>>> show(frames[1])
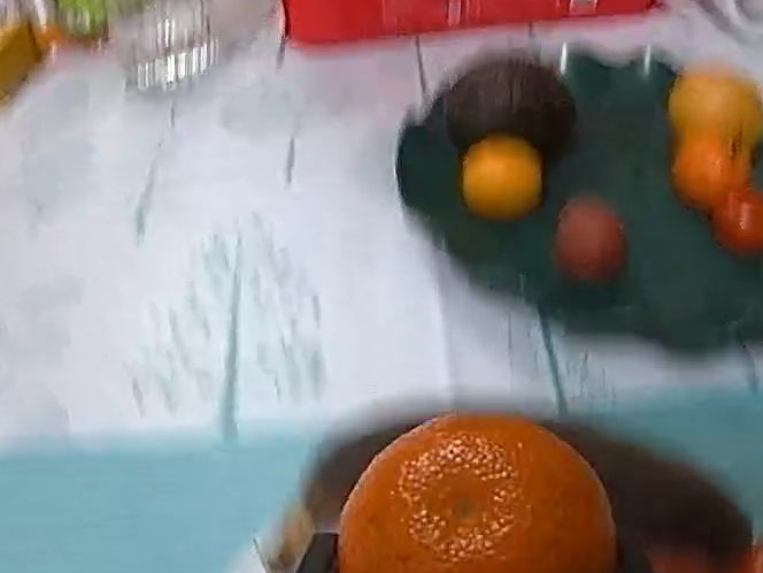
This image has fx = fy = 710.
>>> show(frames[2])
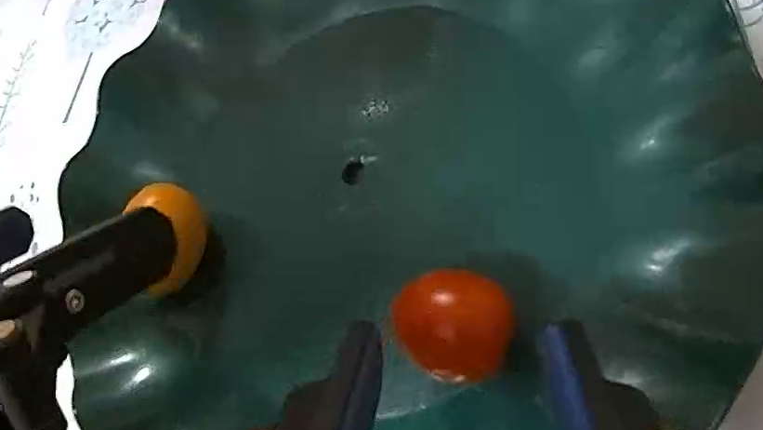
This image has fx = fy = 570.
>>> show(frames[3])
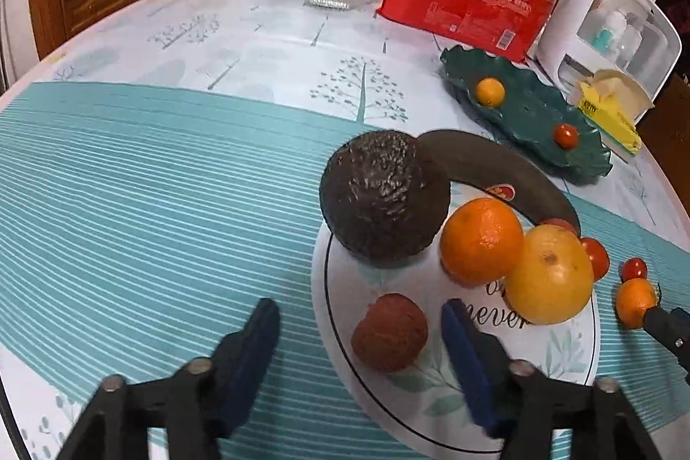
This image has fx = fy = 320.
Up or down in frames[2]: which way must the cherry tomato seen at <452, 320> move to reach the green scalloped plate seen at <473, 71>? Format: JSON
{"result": "up"}
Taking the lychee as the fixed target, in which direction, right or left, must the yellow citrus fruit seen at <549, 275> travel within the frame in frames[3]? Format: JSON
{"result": "left"}
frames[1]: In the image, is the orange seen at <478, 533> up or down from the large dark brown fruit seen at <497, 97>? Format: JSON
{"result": "down"}
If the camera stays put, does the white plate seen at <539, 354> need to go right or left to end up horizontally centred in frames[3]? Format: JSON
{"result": "left"}
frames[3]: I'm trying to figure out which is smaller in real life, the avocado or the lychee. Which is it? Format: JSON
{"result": "lychee"}
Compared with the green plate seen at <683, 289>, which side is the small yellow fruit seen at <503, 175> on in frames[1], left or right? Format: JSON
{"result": "left"}
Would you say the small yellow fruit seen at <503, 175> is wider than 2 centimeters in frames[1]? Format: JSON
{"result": true}
